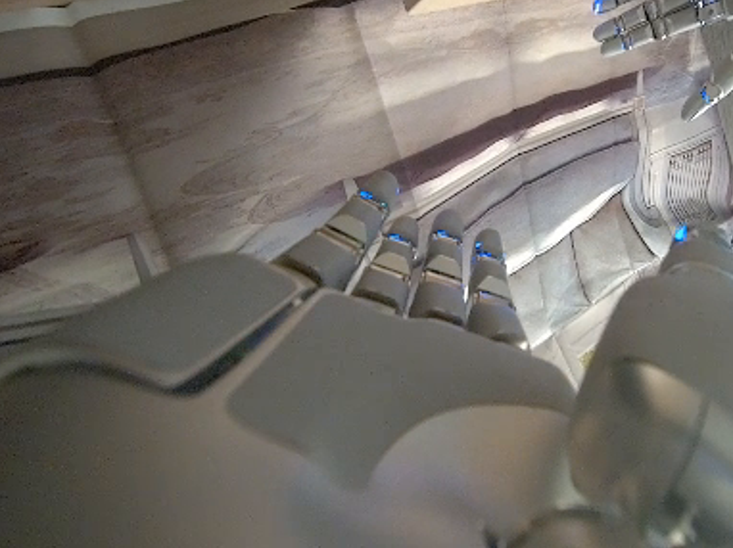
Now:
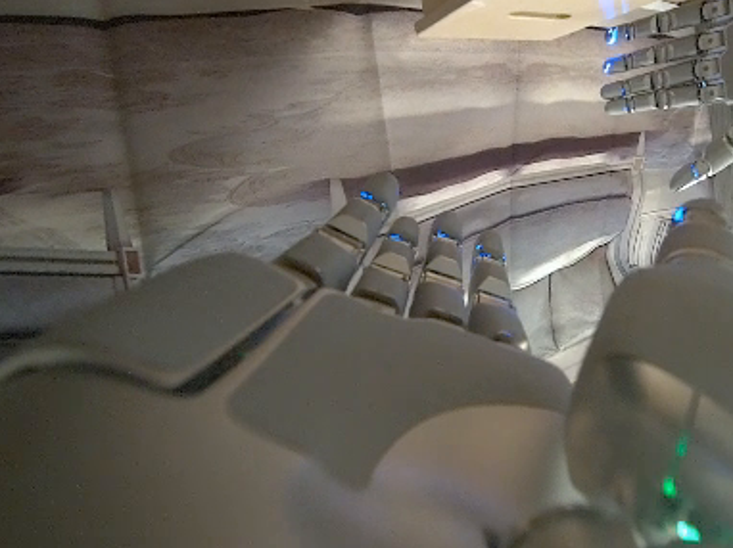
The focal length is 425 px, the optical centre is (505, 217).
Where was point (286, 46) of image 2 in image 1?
[274, 55]
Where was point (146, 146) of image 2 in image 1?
[159, 184]
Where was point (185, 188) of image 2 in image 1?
[205, 218]
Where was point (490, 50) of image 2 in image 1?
[476, 17]
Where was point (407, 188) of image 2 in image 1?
[419, 175]
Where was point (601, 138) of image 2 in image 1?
[599, 86]
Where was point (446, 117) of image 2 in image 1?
[444, 95]
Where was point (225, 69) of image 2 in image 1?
[219, 91]
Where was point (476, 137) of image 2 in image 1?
[478, 109]
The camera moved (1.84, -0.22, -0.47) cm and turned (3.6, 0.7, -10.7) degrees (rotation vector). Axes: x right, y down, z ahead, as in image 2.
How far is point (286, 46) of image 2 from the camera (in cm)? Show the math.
Match in image 1: (274, 55)
Lens distortion: small, but non-square pixels can throw off triangulation
Depth ≈ 43.9 cm
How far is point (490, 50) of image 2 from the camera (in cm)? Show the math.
Match in image 1: (476, 17)
Lens distortion: small, but non-square pixels can throw off triangulation
Depth ≈ 59.4 cm
